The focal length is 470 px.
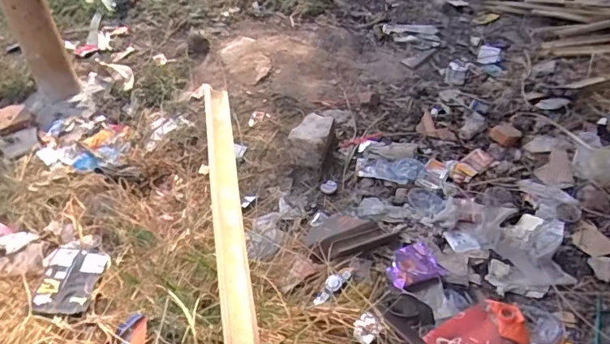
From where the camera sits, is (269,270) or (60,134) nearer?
(269,270)

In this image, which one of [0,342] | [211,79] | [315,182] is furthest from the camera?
[211,79]

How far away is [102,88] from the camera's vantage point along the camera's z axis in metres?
1.43

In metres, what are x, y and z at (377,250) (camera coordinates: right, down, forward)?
(0.164, 0.176, 1.050)

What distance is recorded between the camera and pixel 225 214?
0.46 meters

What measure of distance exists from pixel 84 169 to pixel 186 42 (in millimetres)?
571

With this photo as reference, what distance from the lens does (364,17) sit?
1.76 metres

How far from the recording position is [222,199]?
0.48 meters

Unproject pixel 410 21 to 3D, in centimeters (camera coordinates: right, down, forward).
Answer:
(39.1, -56.0, 173.3)

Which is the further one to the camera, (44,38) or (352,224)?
(44,38)

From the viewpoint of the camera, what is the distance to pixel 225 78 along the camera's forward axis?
4.962 ft

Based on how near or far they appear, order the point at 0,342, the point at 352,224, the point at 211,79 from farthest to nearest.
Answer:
the point at 211,79 → the point at 352,224 → the point at 0,342

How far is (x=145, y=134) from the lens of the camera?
1288 mm

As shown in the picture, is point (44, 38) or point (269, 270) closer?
point (269, 270)

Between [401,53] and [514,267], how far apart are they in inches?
33.76

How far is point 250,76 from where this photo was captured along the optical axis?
4.893 ft

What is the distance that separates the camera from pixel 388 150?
130.5cm

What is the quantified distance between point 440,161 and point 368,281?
47.5 cm

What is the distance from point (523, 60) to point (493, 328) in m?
1.04

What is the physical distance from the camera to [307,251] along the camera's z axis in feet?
3.39

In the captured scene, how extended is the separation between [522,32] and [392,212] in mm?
985

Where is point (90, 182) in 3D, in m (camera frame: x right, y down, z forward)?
(-0.528, 0.025, 1.146)

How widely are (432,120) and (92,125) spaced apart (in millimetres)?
993
